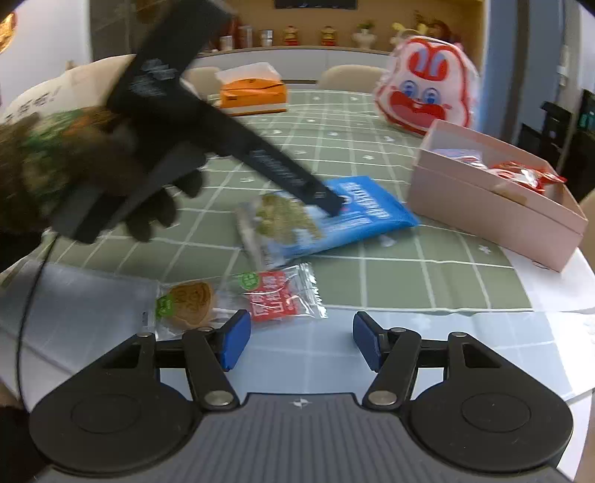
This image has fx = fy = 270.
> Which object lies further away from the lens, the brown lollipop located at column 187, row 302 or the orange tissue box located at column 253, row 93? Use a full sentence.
Of the brown lollipop located at column 187, row 302 and the orange tissue box located at column 253, row 93, the more remote from the camera is the orange tissue box.
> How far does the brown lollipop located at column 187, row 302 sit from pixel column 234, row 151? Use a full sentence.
Measured point to point, pixel column 234, row 151 and the brown lollipop located at column 187, row 302 are 101 millimetres apart.
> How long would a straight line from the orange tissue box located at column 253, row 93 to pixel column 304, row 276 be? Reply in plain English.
Straight-line distance, the orange tissue box located at column 253, row 93 to pixel column 304, row 276: 524 millimetres.
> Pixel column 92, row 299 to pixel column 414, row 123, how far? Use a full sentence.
The distance of pixel column 92, row 299 from pixel column 414, row 123 is about 575 millimetres.
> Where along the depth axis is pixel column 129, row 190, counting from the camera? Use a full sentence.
Pixel column 129, row 190 lies at roughly 143 millimetres from the camera.
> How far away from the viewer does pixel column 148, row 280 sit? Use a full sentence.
Pixel column 148, row 280 appears at a camera distance of 199 millimetres.
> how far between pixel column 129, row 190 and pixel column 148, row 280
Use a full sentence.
Measured in 3D, the distance from pixel column 129, row 190 to pixel column 148, row 280 is 84 millimetres.
